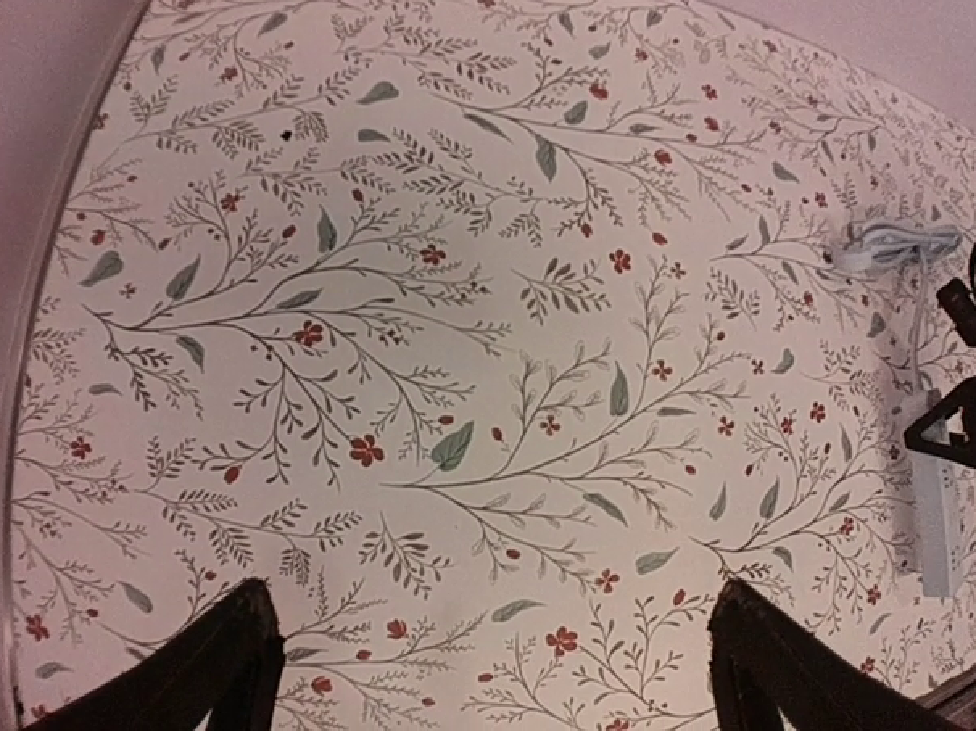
Q: Would lining up on the floral cloth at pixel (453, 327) mean heading right? Reply YES or NO.
A: NO
Q: In the approach direction, what's the distance between the fingertips and the floral cloth in cm? Digits only.
A: 24.0
